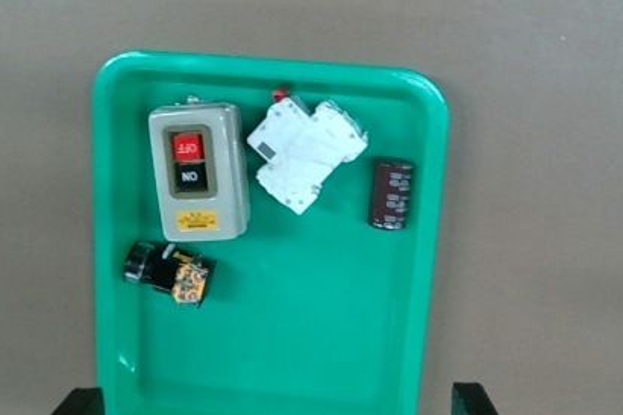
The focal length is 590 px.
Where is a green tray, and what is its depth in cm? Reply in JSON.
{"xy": [294, 365], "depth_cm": 49.7}
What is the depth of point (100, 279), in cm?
46.5
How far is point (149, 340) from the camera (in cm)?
50.6
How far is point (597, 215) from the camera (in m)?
0.45
